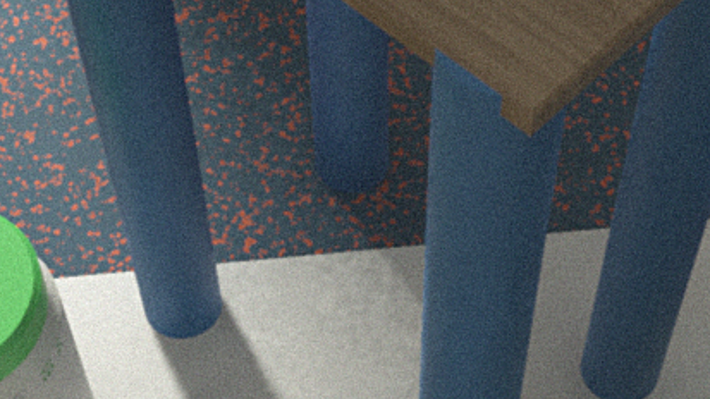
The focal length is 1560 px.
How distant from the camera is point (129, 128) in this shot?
46.4 centimetres

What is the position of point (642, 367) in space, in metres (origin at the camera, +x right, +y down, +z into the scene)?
(0.098, 0.057, 0.526)

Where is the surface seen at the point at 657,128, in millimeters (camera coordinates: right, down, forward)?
(83, -20, 423)

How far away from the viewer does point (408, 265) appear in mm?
582

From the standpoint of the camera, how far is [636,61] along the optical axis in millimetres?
639

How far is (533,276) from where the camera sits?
14.46 inches

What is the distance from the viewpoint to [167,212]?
0.501 meters

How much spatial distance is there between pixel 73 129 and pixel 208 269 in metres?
0.112

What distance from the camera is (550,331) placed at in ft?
1.855

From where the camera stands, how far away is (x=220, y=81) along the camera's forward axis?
635 mm

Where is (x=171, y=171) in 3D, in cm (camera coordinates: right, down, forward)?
(-5.7, -0.9, 48.5)

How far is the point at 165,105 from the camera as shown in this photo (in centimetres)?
46.1

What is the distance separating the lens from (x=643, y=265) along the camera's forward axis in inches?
18.66
